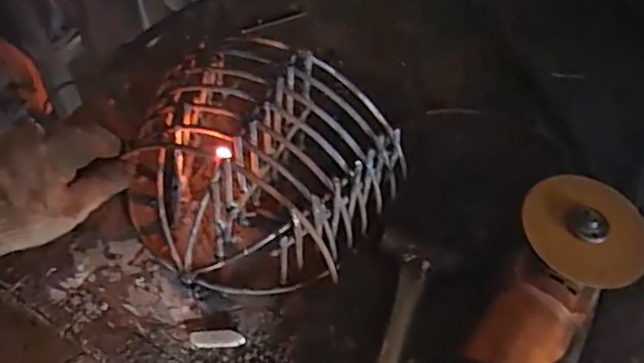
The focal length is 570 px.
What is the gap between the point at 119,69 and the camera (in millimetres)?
675

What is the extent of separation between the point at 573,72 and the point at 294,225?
403 mm

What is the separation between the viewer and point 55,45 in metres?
1.253

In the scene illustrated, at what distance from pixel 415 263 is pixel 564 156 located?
0.817ft

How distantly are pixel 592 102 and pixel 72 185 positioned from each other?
0.533 m

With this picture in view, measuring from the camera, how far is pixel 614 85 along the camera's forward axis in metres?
0.624

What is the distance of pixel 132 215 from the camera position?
0.495 m

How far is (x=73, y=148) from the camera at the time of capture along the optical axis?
0.449 meters

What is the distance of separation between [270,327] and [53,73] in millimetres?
1092

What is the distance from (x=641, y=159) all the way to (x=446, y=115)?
19.3 cm

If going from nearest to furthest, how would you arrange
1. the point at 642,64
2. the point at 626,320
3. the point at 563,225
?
the point at 563,225 < the point at 626,320 < the point at 642,64

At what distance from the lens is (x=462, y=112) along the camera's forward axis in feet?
1.994

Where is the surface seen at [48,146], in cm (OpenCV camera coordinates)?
(-20.6, -2.6, 43.1)

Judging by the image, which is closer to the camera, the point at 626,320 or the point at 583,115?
the point at 626,320

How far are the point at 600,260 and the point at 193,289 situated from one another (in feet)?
1.022

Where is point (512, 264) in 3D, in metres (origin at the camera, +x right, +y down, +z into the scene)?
(0.149, 0.065, 0.446)

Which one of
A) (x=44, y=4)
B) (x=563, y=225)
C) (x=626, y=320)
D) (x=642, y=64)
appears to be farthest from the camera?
(x=44, y=4)

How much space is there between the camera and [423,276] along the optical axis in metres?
0.471

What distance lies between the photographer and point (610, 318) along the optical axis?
487 mm

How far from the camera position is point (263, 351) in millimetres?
443

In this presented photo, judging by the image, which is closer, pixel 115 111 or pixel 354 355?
pixel 354 355

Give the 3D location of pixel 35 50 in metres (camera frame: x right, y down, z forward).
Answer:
(-0.628, -0.288, 1.254)

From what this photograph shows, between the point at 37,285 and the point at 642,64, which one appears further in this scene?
the point at 642,64
